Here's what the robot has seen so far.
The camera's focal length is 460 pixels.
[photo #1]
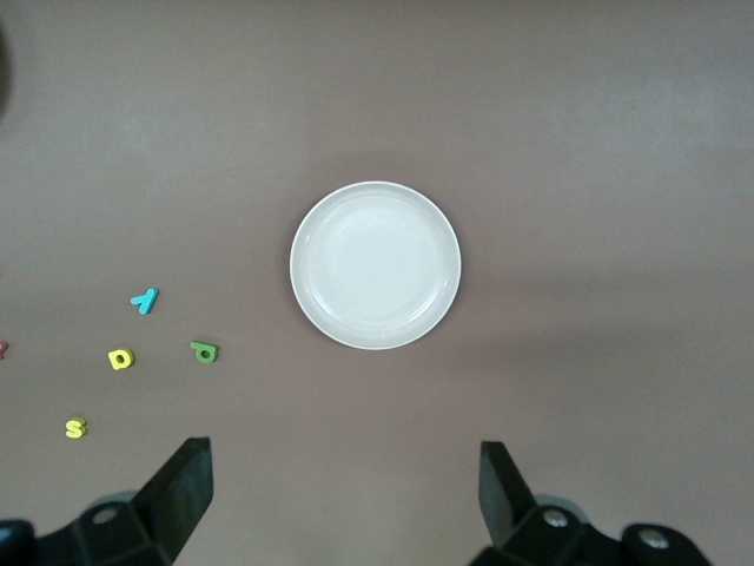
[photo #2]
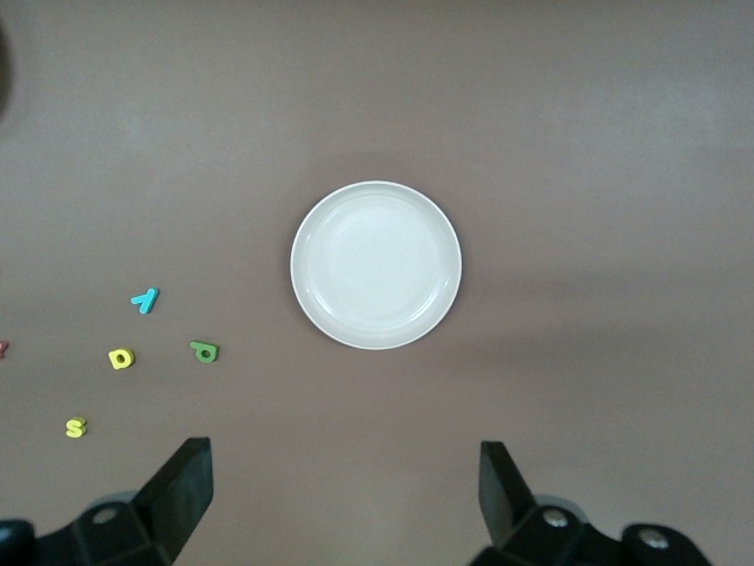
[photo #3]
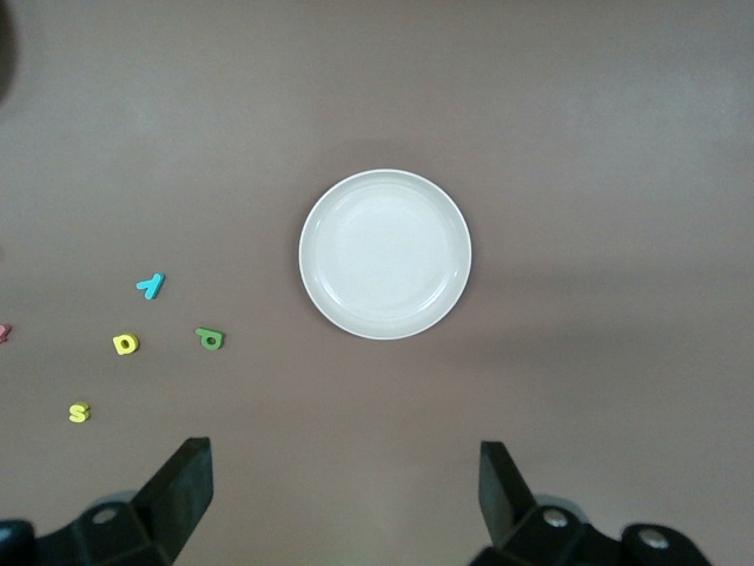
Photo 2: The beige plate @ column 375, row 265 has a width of 20.0cm.
